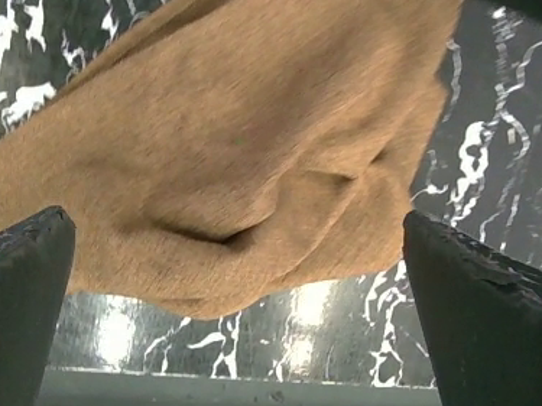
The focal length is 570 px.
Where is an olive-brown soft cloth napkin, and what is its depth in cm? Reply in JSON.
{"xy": [229, 158], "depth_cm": 31.5}
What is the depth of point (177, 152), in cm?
31.1
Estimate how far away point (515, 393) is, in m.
0.088
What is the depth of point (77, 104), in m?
0.295
